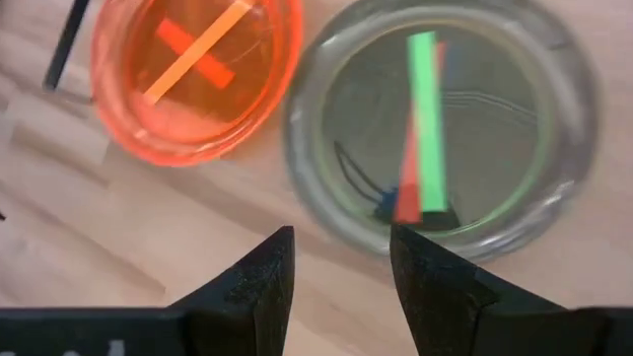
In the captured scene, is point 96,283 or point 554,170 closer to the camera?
point 554,170

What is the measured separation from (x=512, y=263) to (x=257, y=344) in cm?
30.6

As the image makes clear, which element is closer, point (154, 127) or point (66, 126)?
point (154, 127)

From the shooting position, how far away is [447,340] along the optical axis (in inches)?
2.78

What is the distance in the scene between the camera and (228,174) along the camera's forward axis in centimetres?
38.4

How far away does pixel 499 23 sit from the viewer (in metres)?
0.18

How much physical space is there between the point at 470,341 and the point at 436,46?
0.16 metres

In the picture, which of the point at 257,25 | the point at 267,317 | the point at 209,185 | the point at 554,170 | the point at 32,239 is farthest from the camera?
the point at 32,239

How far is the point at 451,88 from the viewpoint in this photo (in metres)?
0.18

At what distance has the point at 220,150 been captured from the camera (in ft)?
0.66

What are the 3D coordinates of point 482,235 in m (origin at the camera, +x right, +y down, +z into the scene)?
(0.083, 0.029, 0.164)

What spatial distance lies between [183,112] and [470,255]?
19.9cm

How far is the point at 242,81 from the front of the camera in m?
0.21

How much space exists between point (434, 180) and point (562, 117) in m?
0.07

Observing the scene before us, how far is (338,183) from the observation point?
0.19 meters

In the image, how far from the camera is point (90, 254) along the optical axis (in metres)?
0.43

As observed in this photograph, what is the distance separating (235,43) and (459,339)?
21.2 centimetres

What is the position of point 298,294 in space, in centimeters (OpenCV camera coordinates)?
(-1.9, 12.4, 34.8)

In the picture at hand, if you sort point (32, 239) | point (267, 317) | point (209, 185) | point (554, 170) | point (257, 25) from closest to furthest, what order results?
point (267, 317) → point (554, 170) → point (257, 25) → point (209, 185) → point (32, 239)

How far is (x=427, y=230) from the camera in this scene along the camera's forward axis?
0.17 m

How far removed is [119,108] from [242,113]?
95 mm

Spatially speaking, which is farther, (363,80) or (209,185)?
(209,185)

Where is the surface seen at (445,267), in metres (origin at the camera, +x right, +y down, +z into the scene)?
(0.030, 0.020, 0.075)
